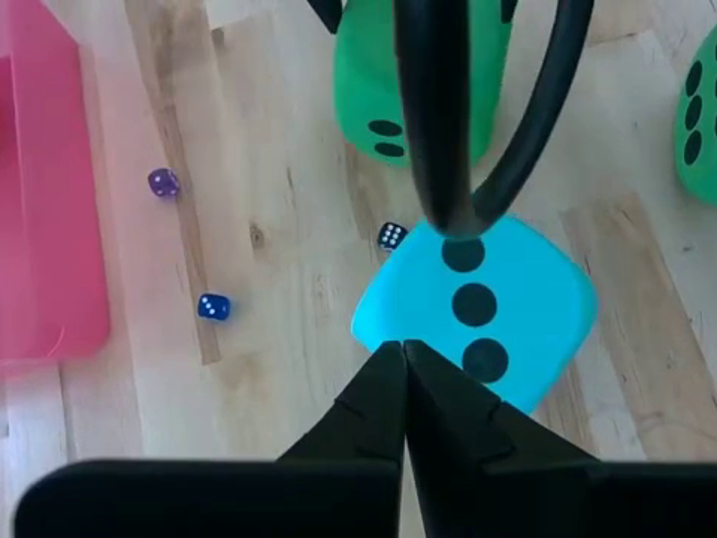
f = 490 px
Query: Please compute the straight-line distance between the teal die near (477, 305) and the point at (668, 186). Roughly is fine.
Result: 15 cm
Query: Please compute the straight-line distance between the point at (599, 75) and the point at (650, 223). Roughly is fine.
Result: 9 cm
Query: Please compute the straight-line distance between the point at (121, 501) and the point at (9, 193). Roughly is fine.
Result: 37 cm
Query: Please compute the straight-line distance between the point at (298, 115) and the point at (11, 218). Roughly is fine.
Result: 21 cm
